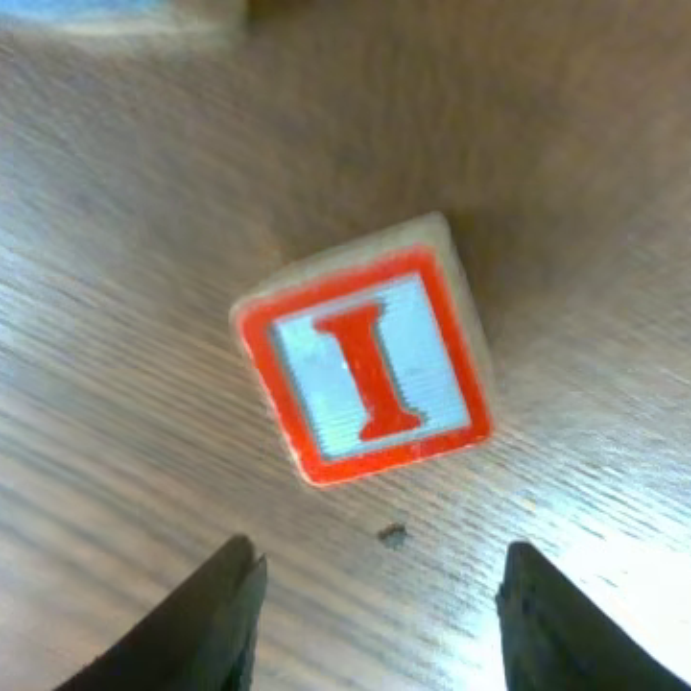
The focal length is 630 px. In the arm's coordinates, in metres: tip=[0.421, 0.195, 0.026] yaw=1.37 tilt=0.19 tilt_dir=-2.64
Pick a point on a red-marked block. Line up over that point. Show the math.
Red-marked block: at (357, 327)
Going straight down, the gripper lands at: (396, 474)
Gap right in the picture ≈ -0.003 m
Gap up in the picture ≈ 0.038 m
Picture right, in the arm's axes = (cos(yaw), sin(yaw)) = (cos(1.37), sin(1.37)) = (0.199, 0.980)
Picture up, in the arm's axes = (-sin(yaw), cos(yaw)) = (-0.980, 0.199)
Move = gap right × picture right + gap up × picture up = -0.003 × (0.199, 0.980) + 0.038 × (-0.980, 0.199) = (-0.038, 0.005) m
Goal = tip + move = (0.421, 0.195) + (-0.038, 0.005) = (0.383, 0.200) m
Length of the move = √((-0.038)² + 0.005²) = 0.038 m
Already lined up (within 0.02 m)? 0.038 ≥ 0.02, so no
